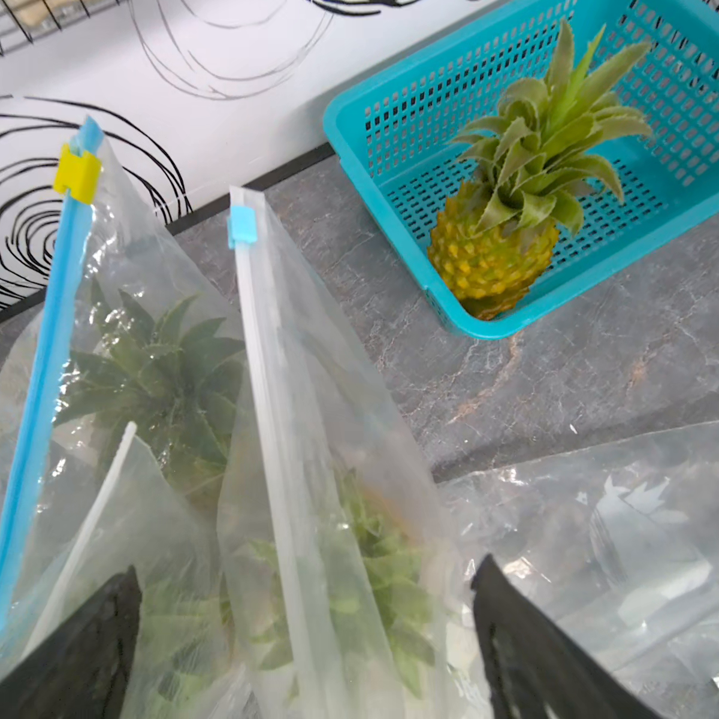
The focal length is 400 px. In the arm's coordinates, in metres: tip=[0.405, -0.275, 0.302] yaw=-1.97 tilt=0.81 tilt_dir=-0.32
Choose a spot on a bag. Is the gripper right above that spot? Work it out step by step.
Bag: at (691, 545)
Where the gripper would land: (330, 533)
Offset right in the picture ≈ 0.306 m
Offset up in the picture ≈ -0.011 m
Picture right, in the arm's axes = (cos(yaw), sin(yaw)) = (cos(-1.97), sin(-1.97)) = (-0.389, -0.921)
Picture up, in the arm's axes = (-sin(yaw), cos(yaw)) = (0.921, -0.389)
Move = offset right · picture right + offset up · picture up = 0.306 · (-0.389, -0.921) + (-0.011) · (0.921, -0.389) = (-0.129, -0.278) m
Target = tip + move = (0.405, -0.275) + (-0.129, -0.278) = (0.276, -0.553) m
Length of the move = √((-0.129)² + (-0.278)²) = 0.306 m
Lined up (within 0.02 m)? 0.306 ≥ 0.02, so no
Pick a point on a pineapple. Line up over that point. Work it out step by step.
Pineapple: at (519, 175)
Where the gripper would land: (330, 533)
Offset right in the picture ≈ 0.132 m
Offset up in the picture ≈ 0.205 m
Picture right, in the arm's axes = (cos(yaw), sin(yaw)) = (cos(-1.97), sin(-1.97)) = (-0.389, -0.921)
Picture up, in the arm's axes = (-sin(yaw), cos(yaw)) = (0.921, -0.389)
Move = offset right · picture right + offset up · picture up = 0.132 · (-0.389, -0.921) + 0.205 · (0.921, -0.389) = (0.137, -0.201) m
Target = tip + move = (0.405, -0.275) + (0.137, -0.201) = (0.542, -0.476) m
Length of the move = √(0.137² + (-0.201)²) = 0.243 m
Lined up already (within 0.02 m)? 0.243 ≥ 0.02, so no
